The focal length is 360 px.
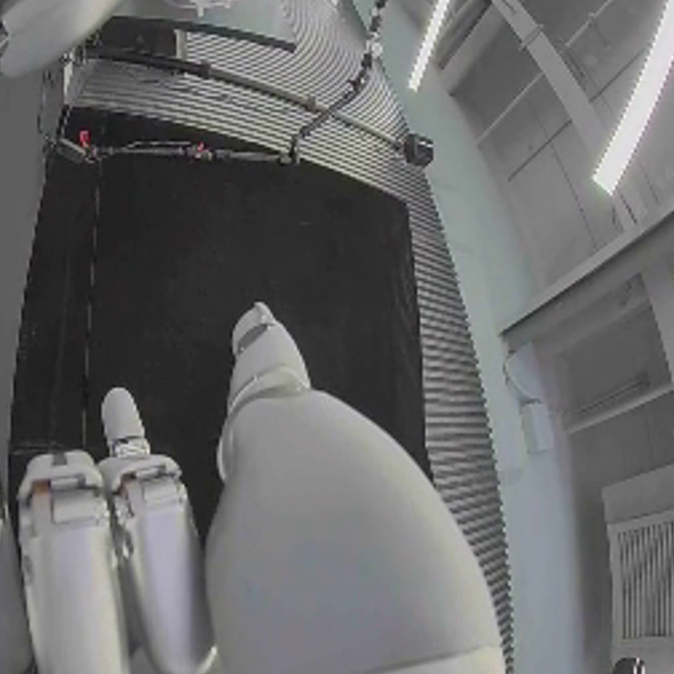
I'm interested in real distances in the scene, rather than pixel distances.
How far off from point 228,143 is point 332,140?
2.150ft

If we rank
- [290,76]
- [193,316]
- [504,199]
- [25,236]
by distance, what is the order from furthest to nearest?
1. [504,199]
2. [290,76]
3. [193,316]
4. [25,236]

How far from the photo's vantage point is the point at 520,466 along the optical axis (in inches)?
71.63

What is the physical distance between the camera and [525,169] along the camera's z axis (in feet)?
9.141

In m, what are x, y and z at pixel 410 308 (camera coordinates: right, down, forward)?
(0.299, -0.094, 1.485)

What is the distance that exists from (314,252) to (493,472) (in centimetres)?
118.0

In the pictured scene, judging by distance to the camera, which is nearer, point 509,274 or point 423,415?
point 423,415

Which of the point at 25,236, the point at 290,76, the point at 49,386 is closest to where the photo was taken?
the point at 25,236

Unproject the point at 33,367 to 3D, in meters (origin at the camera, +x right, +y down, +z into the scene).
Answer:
(-0.673, 0.031, 0.616)

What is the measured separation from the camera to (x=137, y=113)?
928 mm

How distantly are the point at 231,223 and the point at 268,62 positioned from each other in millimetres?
1054

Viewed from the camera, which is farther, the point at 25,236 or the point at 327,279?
the point at 327,279

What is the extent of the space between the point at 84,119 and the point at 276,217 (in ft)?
2.080

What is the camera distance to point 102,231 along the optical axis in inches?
31.32

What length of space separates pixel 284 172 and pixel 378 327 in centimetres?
54.7

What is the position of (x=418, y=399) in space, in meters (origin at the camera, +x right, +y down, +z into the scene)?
(0.318, 0.186, 1.397)

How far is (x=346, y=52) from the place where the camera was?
2.231 m

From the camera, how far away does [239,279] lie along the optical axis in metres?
1.010

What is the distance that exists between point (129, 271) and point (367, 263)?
2.785ft

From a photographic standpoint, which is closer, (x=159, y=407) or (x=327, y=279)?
(x=159, y=407)

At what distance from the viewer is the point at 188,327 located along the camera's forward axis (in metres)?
0.875

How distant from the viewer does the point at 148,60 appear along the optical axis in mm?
747

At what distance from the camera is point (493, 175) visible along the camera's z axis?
295.4 cm
